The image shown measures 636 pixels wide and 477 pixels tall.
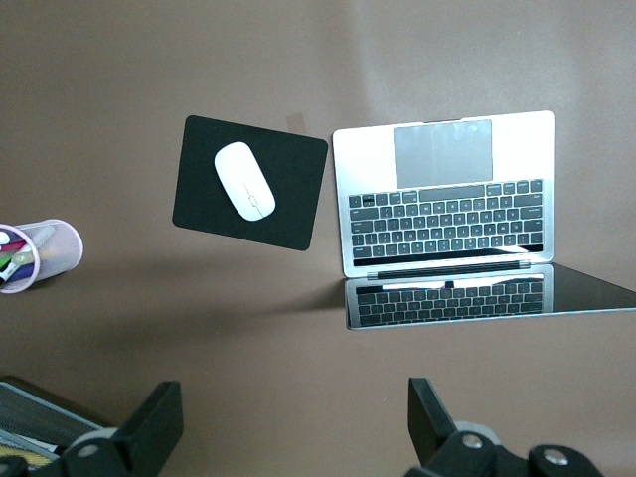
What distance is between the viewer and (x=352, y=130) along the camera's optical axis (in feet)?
1.73

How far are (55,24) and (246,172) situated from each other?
33.5 cm

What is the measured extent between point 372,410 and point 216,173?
0.43 m

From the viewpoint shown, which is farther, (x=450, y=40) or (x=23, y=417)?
(x=23, y=417)

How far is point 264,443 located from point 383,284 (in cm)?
33.9

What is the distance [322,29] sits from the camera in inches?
20.30

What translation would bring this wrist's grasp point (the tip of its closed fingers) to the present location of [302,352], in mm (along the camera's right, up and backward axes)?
(-18, -105, -426)

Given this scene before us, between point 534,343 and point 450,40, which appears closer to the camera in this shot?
point 450,40

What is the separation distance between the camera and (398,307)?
1.338ft

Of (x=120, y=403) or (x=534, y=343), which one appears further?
(x=120, y=403)

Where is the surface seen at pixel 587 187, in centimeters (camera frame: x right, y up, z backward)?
(37.3, 7.8, -53.4)

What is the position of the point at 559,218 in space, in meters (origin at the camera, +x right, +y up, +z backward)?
(0.339, 0.035, -0.543)

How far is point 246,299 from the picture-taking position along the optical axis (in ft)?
1.90

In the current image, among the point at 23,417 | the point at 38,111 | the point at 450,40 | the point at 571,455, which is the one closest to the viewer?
the point at 571,455

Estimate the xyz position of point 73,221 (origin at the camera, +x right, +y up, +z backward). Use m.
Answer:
(-0.371, 0.032, -0.571)

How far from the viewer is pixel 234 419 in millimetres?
613

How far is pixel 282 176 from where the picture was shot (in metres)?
0.55

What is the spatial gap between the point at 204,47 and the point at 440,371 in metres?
0.58

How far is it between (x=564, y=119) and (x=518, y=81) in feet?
0.27

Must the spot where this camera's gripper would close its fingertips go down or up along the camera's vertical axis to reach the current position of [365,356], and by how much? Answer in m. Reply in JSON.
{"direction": "down", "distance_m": 0.111}

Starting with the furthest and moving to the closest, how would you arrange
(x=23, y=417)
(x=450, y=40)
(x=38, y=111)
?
(x=23, y=417) → (x=38, y=111) → (x=450, y=40)

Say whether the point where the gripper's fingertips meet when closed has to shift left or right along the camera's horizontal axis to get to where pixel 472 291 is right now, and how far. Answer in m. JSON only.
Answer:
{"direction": "right", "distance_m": 0.180}

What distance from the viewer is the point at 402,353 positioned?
584mm

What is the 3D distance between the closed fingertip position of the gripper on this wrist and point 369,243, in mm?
401

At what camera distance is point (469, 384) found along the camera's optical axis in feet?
1.93

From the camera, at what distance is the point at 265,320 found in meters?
0.58

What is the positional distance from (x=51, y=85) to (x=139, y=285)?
0.31 meters
